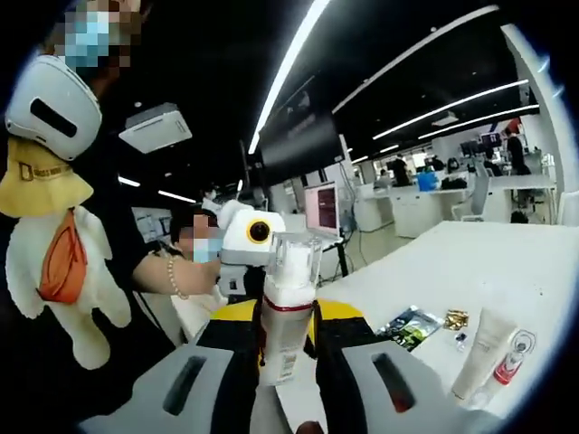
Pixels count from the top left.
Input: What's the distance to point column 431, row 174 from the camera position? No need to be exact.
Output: 2.1 m
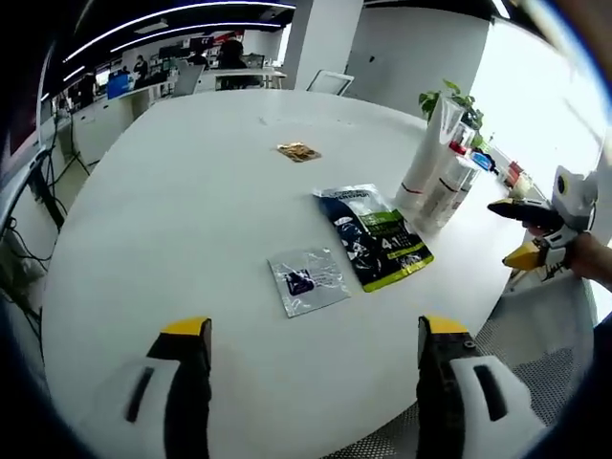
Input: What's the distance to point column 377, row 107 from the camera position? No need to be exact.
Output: 1.0 m
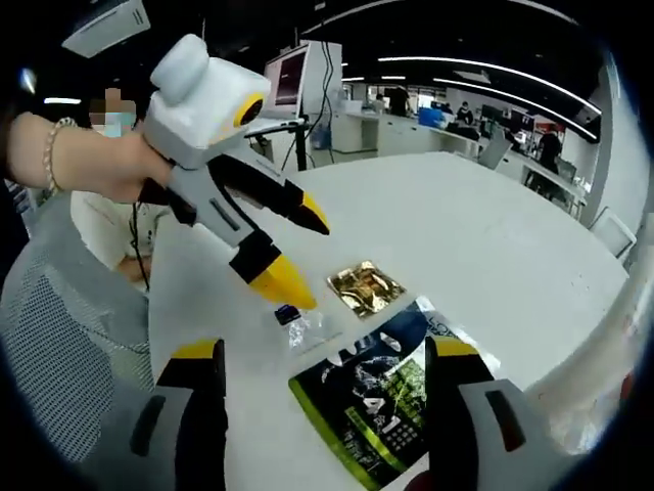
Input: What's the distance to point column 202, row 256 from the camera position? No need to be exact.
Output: 0.3 m
